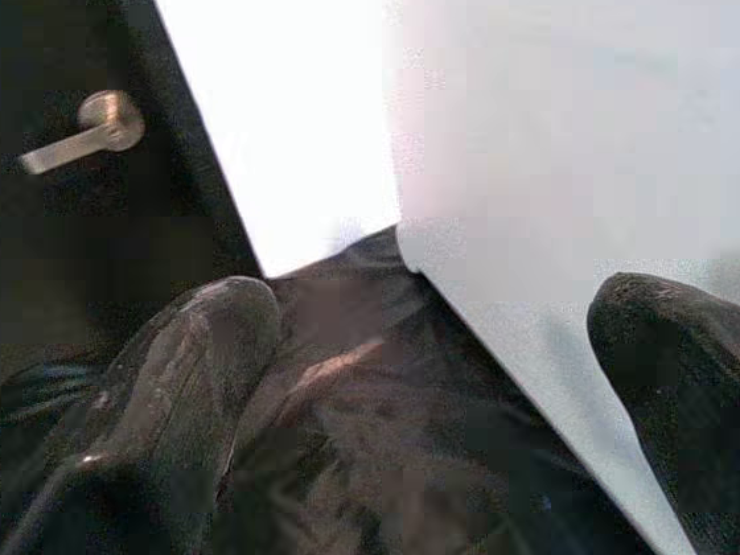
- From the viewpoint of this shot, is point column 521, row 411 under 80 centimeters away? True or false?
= True
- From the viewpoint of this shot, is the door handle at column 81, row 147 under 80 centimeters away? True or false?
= True
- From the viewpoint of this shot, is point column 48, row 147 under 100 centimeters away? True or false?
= True
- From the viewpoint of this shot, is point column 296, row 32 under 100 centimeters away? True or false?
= True
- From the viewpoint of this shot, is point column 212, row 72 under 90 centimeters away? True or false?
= True
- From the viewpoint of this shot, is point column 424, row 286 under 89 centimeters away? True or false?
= True
